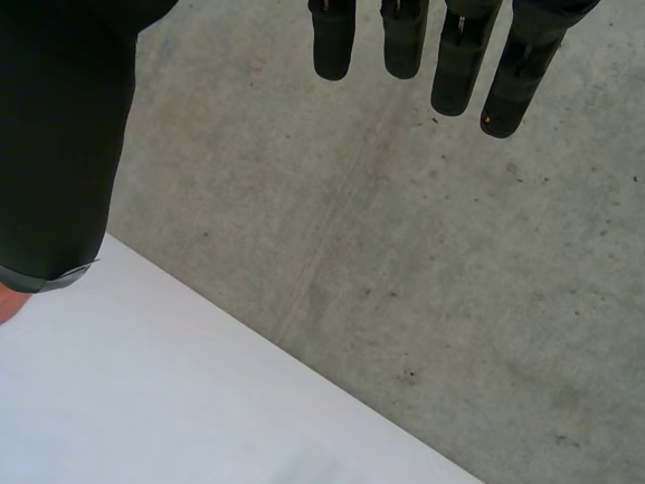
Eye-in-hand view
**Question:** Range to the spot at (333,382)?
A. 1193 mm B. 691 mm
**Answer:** B

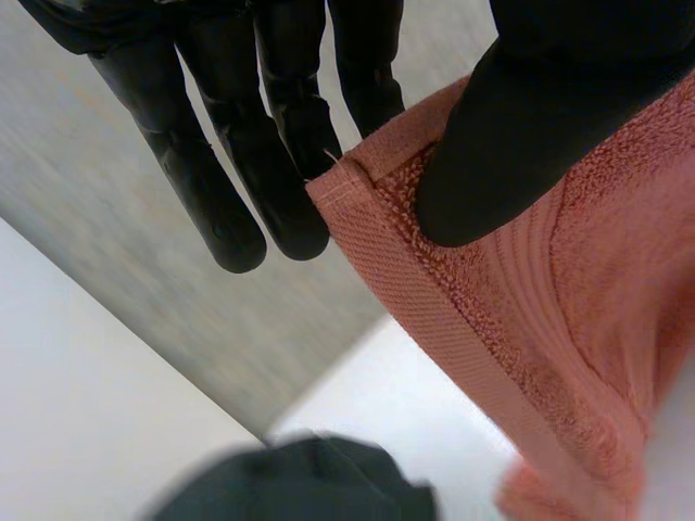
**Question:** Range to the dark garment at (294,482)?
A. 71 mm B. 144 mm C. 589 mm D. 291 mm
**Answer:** D

